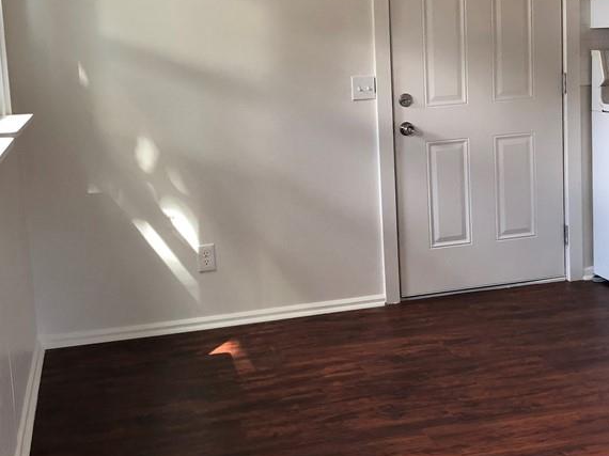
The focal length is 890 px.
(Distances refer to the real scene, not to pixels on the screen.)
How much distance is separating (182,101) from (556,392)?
1.94 meters

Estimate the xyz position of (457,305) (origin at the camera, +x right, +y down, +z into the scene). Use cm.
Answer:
(72, 36, 417)

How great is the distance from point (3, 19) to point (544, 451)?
2631 millimetres

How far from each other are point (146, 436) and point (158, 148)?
4.39ft

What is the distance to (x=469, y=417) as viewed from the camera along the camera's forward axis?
3.04 meters

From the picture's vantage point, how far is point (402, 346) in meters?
3.72

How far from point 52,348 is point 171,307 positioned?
52 cm

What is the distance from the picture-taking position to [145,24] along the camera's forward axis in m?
3.75

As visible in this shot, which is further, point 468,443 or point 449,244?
point 449,244

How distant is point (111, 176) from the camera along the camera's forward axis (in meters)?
3.85

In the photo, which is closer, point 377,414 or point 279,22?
point 377,414

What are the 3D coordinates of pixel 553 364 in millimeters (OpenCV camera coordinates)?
(962, 526, 3434)

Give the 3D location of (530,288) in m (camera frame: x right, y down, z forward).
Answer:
(1.11, 0.30, 4.35)

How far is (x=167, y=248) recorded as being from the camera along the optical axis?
3.96 m

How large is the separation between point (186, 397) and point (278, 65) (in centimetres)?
149

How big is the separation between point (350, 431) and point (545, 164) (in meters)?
1.95

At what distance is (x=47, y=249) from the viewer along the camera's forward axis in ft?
12.6

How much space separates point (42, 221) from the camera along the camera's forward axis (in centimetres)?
383

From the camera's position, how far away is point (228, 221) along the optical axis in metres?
4.00

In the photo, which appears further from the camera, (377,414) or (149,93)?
(149,93)

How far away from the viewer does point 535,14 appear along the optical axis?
414 centimetres
